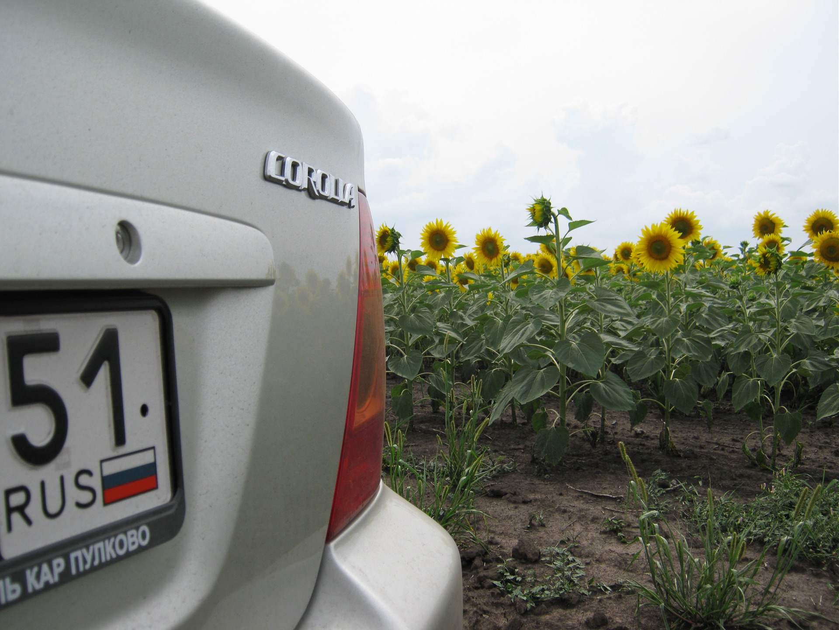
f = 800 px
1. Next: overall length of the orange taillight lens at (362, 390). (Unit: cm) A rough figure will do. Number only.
34
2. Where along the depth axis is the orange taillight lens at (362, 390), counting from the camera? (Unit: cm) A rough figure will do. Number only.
78
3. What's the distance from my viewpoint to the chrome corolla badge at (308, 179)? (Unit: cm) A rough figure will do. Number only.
72
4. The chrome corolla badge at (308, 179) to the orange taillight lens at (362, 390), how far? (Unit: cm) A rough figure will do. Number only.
21
